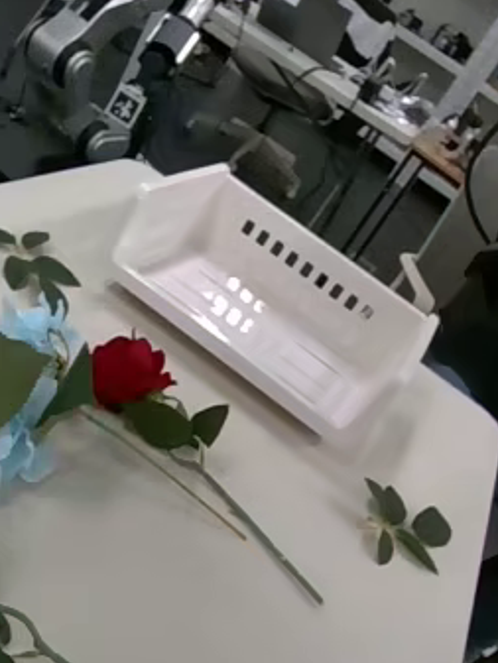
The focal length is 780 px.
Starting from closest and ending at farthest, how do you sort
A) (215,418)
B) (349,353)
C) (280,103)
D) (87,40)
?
(215,418), (349,353), (87,40), (280,103)

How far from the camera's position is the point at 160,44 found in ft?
7.148

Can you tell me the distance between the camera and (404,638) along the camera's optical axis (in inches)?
26.85

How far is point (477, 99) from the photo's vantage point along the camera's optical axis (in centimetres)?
521.4

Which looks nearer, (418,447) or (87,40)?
(418,447)

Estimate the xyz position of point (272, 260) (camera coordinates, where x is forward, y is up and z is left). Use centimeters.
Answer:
(107.9, 9.5, -3.1)

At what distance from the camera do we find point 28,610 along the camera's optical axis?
0.501 meters

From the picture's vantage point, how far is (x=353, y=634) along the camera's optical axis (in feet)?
2.134

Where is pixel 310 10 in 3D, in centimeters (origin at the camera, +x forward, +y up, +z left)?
(317.8, 125.7, -23.4)

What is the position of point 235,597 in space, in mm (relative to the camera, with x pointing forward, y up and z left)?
(611, -216, 11)

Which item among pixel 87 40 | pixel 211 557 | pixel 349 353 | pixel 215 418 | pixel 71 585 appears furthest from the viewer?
pixel 87 40

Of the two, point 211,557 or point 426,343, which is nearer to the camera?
point 211,557

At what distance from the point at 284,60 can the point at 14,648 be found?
2.896 m

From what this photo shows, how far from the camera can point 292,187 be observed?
396.4 cm

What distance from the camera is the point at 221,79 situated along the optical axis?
4.843m

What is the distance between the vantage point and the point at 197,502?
682 mm

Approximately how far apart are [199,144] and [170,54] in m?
1.989

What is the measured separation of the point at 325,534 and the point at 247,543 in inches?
4.09

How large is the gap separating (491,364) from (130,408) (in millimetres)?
999

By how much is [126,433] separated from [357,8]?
3495 mm

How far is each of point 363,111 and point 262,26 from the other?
23.57 inches

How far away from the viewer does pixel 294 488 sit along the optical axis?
77.5 cm

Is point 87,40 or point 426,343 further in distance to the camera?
point 87,40
